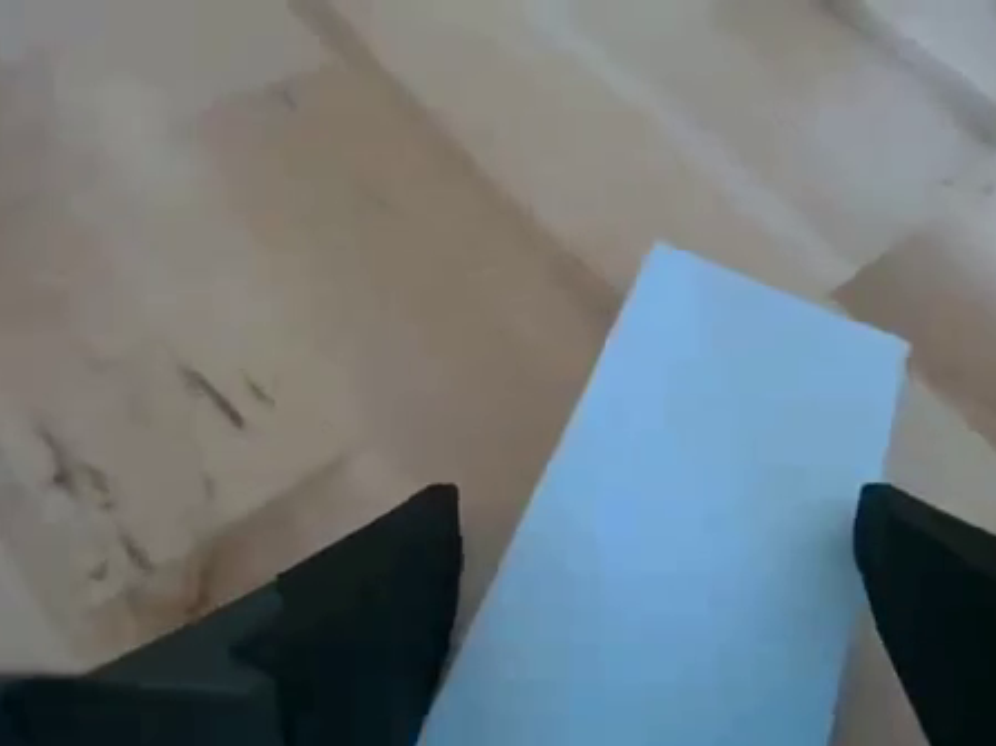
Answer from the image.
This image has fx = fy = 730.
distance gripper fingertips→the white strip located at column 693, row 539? The gap is 4 mm.
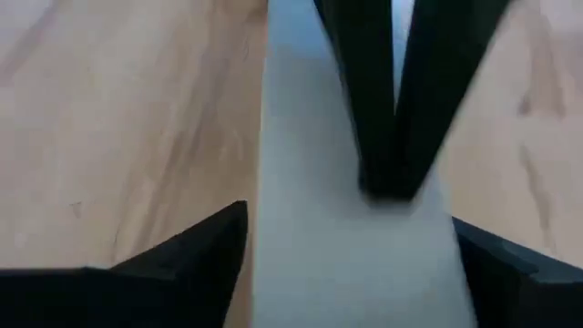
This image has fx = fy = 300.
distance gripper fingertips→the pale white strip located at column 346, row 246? The gap is 35 mm.
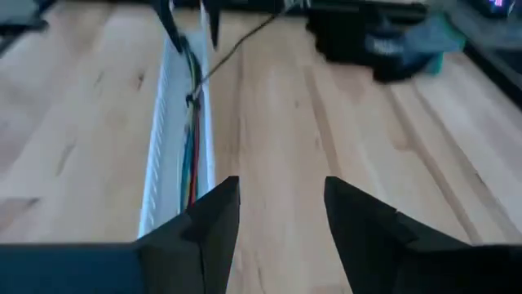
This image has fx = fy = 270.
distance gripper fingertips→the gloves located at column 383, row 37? The gap is 446 mm.
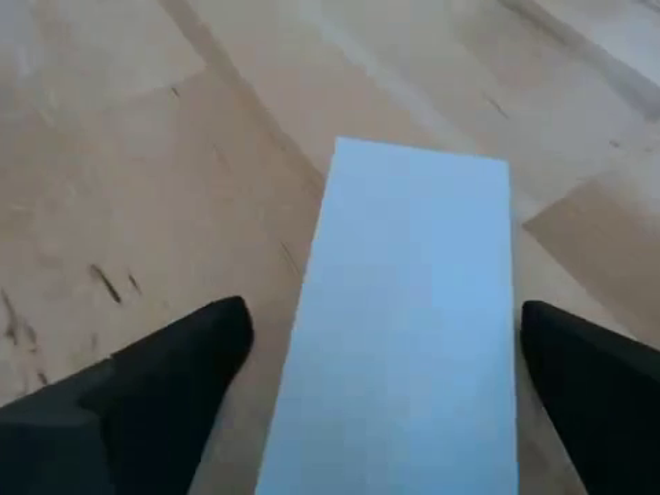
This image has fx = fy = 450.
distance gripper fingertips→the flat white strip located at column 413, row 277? The gap is 14 mm.
